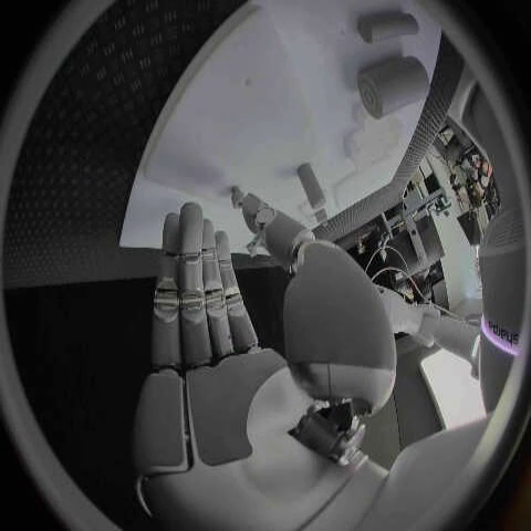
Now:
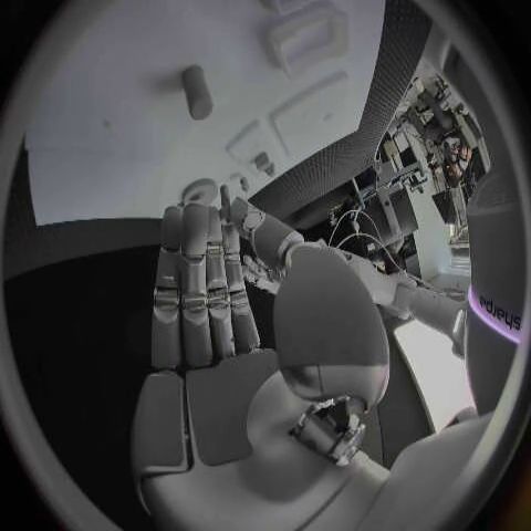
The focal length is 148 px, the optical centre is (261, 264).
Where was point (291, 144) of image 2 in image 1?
[341, 199]
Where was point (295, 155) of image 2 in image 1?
[342, 206]
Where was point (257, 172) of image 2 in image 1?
[311, 219]
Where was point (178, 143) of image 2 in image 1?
[270, 203]
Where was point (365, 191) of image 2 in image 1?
[393, 221]
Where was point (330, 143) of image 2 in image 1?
[369, 193]
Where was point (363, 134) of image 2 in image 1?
[395, 181]
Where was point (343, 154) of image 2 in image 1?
[377, 198]
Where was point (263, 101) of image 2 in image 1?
[333, 176]
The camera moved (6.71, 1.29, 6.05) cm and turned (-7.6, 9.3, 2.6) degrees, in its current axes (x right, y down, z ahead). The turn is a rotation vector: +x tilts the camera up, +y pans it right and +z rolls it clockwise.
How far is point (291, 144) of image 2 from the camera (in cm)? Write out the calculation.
Match in image 1: (341, 199)
Lens distortion: too large to triangulate
Estimated depth ≈ 22.1 cm
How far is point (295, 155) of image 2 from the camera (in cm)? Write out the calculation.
Match in image 1: (342, 206)
Lens distortion: too large to triangulate
Estimated depth ≈ 26.0 cm
